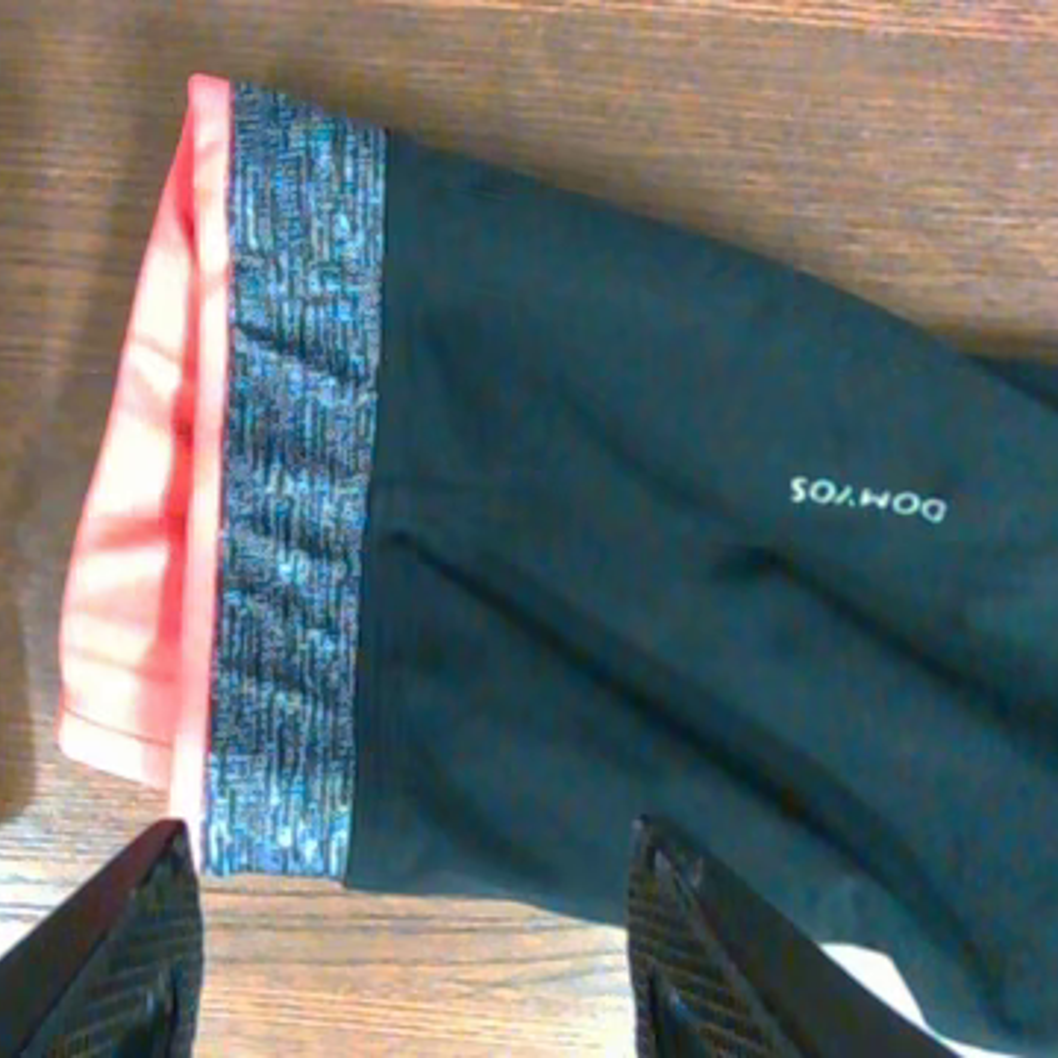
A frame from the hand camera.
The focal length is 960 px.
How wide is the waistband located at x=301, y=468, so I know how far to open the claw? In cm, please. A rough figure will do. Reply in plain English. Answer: To fit around the waistband located at x=301, y=468, the fingers should spread 4 cm.
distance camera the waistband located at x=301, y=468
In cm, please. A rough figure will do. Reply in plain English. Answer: Looking through the camera, the waistband located at x=301, y=468 is about 25 cm away.
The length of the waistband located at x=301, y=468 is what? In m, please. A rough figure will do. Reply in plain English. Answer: The true length of the waistband located at x=301, y=468, not its pixel size, is 0.20 m.
